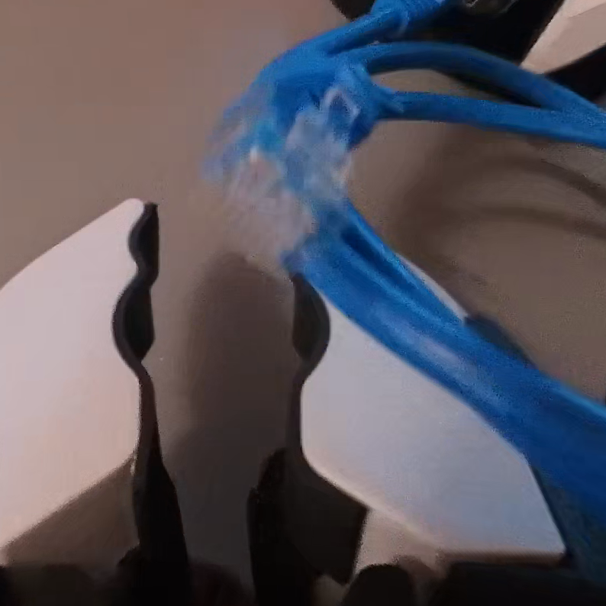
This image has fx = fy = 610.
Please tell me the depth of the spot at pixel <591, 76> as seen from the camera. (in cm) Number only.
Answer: 23.3
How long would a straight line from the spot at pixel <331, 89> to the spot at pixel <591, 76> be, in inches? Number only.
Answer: 6.4
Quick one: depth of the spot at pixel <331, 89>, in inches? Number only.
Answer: 4.4
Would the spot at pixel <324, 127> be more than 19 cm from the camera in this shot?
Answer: nope
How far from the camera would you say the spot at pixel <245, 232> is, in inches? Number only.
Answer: 7.1
